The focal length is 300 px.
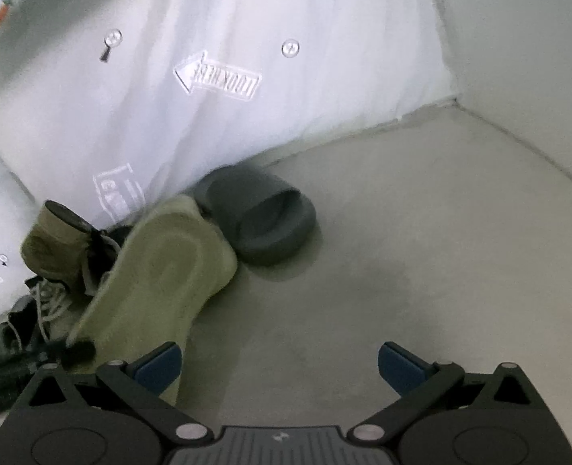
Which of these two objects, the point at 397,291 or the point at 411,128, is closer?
the point at 397,291

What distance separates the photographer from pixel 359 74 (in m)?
0.450

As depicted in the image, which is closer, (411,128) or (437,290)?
(437,290)

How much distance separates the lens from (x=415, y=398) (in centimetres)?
6.3

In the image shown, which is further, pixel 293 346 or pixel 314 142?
pixel 314 142

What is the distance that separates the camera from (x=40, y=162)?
0.382 metres

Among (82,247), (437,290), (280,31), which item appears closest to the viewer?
(437,290)

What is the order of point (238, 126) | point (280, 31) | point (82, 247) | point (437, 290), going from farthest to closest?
point (238, 126) > point (280, 31) > point (82, 247) > point (437, 290)

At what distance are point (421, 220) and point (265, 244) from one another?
7.14 inches

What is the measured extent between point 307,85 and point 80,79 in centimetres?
36.0

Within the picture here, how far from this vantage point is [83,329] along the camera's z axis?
0.193m

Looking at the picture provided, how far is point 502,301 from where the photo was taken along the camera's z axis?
22.2 centimetres

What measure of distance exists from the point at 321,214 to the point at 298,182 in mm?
91

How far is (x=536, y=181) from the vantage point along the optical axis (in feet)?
1.022

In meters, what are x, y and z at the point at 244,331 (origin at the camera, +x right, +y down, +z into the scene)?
(-0.042, 0.098, 0.287)

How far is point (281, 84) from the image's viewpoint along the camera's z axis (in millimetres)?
438

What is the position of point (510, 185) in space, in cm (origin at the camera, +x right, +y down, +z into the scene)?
(30.2, -7.4, 32.1)

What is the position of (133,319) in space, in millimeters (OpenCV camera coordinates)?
(-139, 75, 238)

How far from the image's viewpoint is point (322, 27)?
1.275 ft

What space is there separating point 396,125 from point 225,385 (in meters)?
0.498

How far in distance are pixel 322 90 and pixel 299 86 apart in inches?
1.62

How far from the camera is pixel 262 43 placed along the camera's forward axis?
389 millimetres

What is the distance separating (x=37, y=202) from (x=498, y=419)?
2.116 feet
